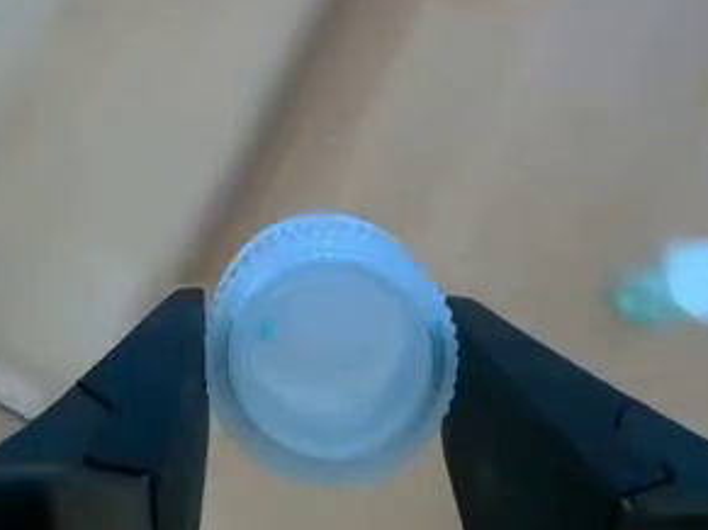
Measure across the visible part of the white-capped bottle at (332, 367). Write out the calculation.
Actual span ~ 3.4 cm
Edge pixels: (332, 215), (332, 482)
Apparent span = 482 - 215 = 267 px
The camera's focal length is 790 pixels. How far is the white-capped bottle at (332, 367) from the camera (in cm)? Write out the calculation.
Distance from the camera = focal length * actual span / apparent span = 790 * 3.4 / 267 = 10.1 cm
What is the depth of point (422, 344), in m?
0.10
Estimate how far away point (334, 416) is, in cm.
9.6
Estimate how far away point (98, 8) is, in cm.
33.4
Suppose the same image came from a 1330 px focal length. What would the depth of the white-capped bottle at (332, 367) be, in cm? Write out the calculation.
Distance from the camera = focal length * actual span / apparent span = 1330 * 3.4 / 267 = 16.9 cm
